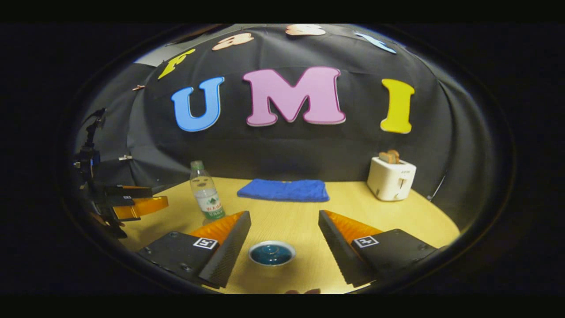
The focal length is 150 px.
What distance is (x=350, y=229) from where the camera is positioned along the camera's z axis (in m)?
0.097

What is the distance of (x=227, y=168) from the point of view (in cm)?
69.2

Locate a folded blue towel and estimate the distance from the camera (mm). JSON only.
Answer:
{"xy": [282, 190], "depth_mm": 566}

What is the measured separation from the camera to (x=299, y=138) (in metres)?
0.582

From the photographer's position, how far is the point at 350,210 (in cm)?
40.4

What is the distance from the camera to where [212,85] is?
51.6 cm

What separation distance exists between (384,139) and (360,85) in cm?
29.4

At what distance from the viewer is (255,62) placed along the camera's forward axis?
489 millimetres

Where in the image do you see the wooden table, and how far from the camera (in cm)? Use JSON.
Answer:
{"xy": [353, 207], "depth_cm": 42.0}

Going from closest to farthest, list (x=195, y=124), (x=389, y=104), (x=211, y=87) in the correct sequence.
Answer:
1. (x=389, y=104)
2. (x=211, y=87)
3. (x=195, y=124)

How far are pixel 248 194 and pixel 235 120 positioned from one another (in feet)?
1.228

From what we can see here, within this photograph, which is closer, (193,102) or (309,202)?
(309,202)

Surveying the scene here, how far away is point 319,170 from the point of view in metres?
0.631

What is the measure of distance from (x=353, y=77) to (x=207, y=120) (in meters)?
0.694

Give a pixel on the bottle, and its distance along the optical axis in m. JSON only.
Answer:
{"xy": [205, 192], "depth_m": 0.298}

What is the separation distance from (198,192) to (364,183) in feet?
2.251

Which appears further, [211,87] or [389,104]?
[211,87]

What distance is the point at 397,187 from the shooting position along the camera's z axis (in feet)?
1.189

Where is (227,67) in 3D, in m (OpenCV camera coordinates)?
(-0.271, -0.518, 0.490)

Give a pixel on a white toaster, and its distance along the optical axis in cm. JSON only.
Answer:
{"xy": [390, 179], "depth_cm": 37.6}

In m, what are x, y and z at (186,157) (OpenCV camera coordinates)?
(-0.570, -0.038, 0.680)

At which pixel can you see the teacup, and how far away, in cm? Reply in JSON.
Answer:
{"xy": [271, 254], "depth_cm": 21.8}
